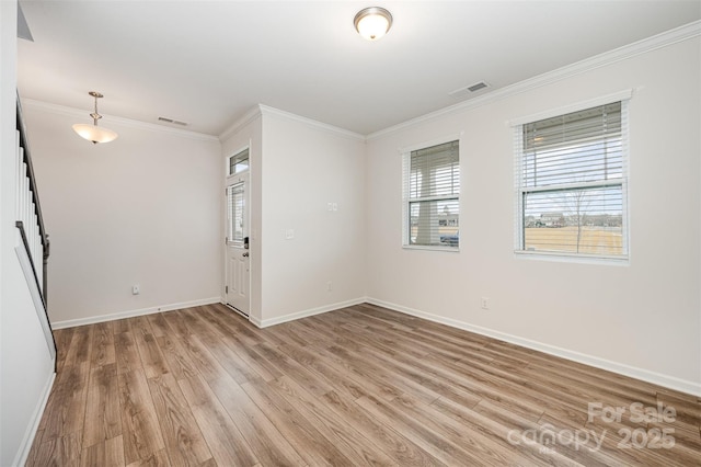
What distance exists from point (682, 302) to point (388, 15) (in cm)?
307

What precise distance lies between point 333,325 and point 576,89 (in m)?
3.58

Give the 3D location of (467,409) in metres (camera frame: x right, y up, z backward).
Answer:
(0.80, -1.21, -2.06)

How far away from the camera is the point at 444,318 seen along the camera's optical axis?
3.83m

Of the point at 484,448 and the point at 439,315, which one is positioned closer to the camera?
the point at 484,448

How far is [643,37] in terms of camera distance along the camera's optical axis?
93.4 inches

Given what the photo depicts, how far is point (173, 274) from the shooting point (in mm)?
4520

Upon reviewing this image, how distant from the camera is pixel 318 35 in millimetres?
2354

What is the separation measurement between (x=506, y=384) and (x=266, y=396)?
1.87 meters

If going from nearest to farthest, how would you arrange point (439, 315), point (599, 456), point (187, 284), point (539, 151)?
point (599, 456)
point (539, 151)
point (439, 315)
point (187, 284)

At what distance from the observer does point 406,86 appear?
318 centimetres

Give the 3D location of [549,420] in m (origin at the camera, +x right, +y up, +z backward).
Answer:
(1.29, -1.21, -1.95)

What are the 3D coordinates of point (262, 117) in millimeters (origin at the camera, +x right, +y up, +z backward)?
(-1103, 1446, -3742)

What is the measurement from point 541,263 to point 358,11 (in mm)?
2779

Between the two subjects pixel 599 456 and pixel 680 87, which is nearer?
pixel 599 456

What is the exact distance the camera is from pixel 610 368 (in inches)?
102

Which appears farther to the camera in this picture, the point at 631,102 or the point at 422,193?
the point at 422,193

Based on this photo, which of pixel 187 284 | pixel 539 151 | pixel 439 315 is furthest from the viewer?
pixel 187 284

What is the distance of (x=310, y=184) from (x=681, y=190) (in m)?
3.68

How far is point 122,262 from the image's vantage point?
13.5 feet

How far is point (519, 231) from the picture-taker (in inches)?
126

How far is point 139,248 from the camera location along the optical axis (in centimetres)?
426

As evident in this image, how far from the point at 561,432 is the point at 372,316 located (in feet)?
8.39
